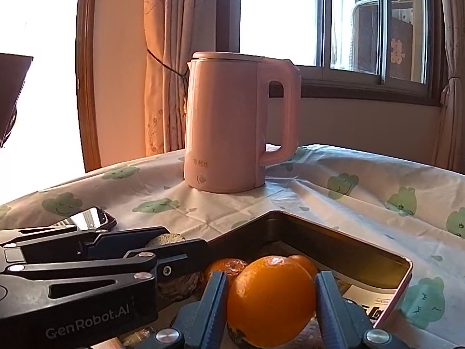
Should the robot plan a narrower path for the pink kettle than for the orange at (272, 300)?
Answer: no
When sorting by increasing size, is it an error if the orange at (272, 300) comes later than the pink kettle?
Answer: yes
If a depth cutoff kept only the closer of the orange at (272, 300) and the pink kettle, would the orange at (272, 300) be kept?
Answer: yes
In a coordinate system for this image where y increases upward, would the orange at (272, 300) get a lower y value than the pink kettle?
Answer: yes
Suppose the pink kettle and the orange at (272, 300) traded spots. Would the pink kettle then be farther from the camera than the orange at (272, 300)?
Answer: no
